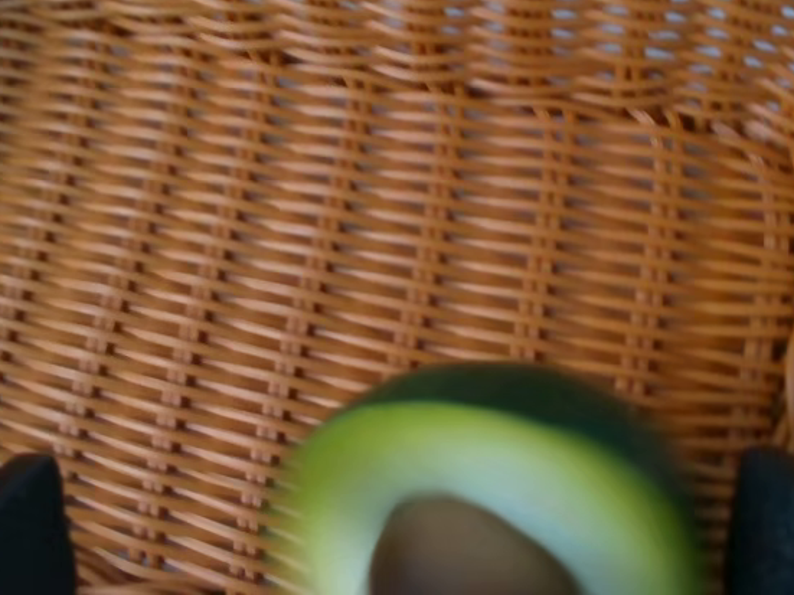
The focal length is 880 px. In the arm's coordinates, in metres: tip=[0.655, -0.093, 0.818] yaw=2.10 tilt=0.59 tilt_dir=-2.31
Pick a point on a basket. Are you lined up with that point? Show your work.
Basket: pixel (254, 162)
Spot straight below the gripper: (451, 438)
Error right in the image ~ -0.053 m
Error up in the image ~ 0.074 m
Image right, in the arm's axes = (cos(yaw), sin(yaw)) = (cos(2.10), sin(2.10)) = (-0.505, 0.863)
Image up, in the arm's axes = (-sin(yaw), cos(yaw)) = (-0.863, -0.505)
Move = error right * image right + error up * image up = -0.053 * (-0.505, 0.863) + 0.074 * (-0.863, -0.505) = (-0.037, -0.083) m
Goal = tip + move = (0.655, -0.093) + (-0.037, -0.083) = (0.618, -0.176) m
Length of the move = sqrt((-0.037)**2 + (-0.083)**2) = 0.091 m
Lined up (within 0.02 m)? 0.091 >= 0.02, so no
